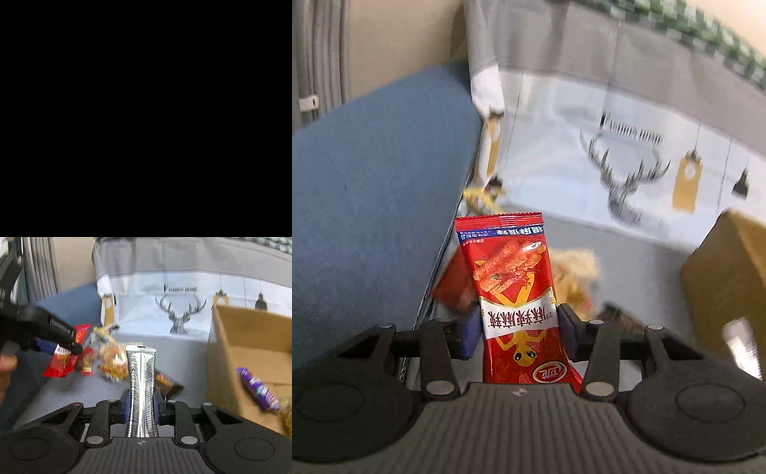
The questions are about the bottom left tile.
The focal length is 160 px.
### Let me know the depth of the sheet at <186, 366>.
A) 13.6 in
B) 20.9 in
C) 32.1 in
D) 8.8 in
A

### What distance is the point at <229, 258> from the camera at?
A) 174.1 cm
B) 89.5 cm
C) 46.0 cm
C

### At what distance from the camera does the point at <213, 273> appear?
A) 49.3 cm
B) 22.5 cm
A

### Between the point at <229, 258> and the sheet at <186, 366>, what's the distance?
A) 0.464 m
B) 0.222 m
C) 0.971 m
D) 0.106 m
A

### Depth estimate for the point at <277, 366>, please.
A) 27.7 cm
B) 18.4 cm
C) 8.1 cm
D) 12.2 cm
A

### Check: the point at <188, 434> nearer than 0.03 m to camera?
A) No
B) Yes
A

